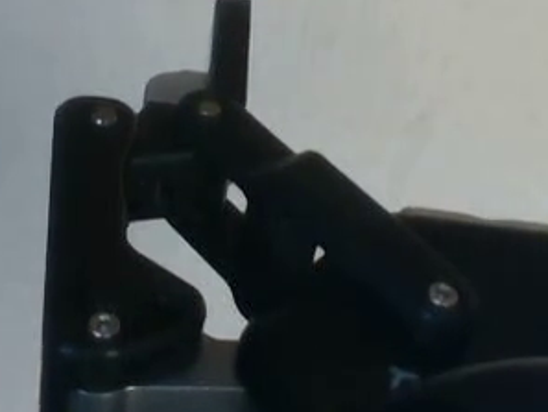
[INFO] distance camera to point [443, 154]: 51.1cm
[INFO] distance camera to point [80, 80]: 49.1cm
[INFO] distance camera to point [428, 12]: 47.2cm
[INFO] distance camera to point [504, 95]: 49.4cm
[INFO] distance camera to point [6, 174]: 51.8cm
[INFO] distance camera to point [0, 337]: 57.4cm
